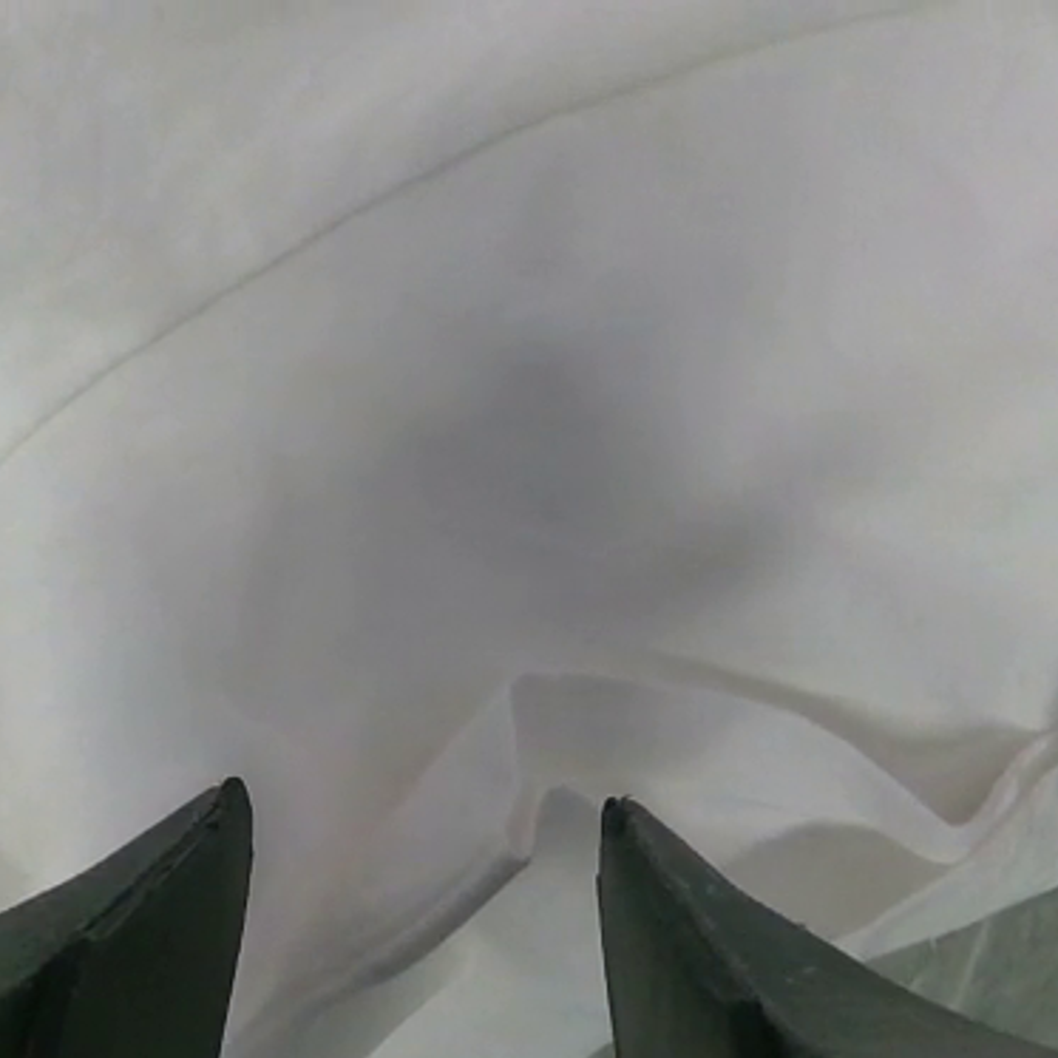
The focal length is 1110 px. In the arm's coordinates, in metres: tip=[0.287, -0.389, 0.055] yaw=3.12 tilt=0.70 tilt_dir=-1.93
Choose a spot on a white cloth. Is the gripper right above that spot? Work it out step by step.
White cloth: pixel (418, 418)
Spot straight below the gripper: (370, 743)
Error right in the picture ≈ 0.008 m
Error up in the picture ≈ 0.053 m
Picture right, in the arm's axes = (cos(yaw), sin(yaw)) = (cos(3.12), sin(3.12)) = (-1.000, 0.022)
Picture up, in the arm's axes = (-sin(yaw), cos(yaw)) = (-0.022, -1.000)
Move = error right * picture right + error up * picture up = 0.008 * (-1.000, 0.022) + 0.053 * (-0.022, -1.000) = (-0.009, -0.053) m
Target = tip + move = (0.287, -0.389) + (-0.009, -0.053) = (0.278, -0.442) m
Length of the move = sqrt((-0.009)^2 + (-0.053)^2) = 0.054 m
Lined up (within 0.02 m)? 0.054 >= 0.02, so no
